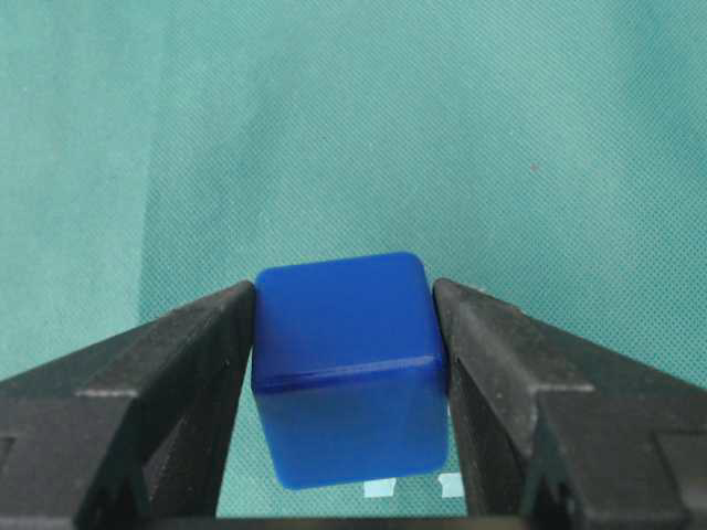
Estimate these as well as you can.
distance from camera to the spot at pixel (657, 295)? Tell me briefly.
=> Measured from the camera, the spot at pixel (657, 295) is 8.5 in away.
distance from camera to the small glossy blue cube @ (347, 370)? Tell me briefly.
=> Measured from the camera, the small glossy blue cube @ (347, 370) is 5.4 in away.
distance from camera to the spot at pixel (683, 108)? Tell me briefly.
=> Measured from the camera, the spot at pixel (683, 108) is 9.0 in away.
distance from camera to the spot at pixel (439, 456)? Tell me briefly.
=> Measured from the camera, the spot at pixel (439, 456) is 6.0 in away.
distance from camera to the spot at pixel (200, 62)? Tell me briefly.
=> Measured from the camera, the spot at pixel (200, 62) is 9.7 in away.
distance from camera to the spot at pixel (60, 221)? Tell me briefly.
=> Measured from the camera, the spot at pixel (60, 221) is 9.4 in away.
